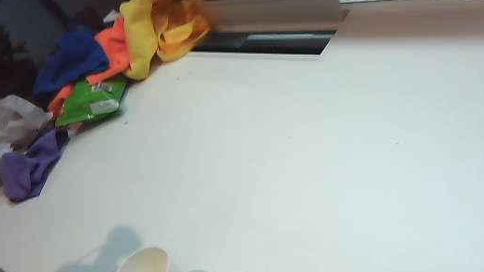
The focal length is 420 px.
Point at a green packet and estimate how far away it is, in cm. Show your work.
Location: (88, 103)
Edge pixels: (88, 83), (93, 120)
Apparent span = √((93 − 88)² + (120 − 83)²) = 37 px
Real span ≈ 7.7 cm
Distance = focal length × real span ÷ apparent span = 420 × 7.7 ÷ 37 = 87.4 cm
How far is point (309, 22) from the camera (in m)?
0.812
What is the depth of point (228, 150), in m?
0.678
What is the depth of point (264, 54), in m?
0.811
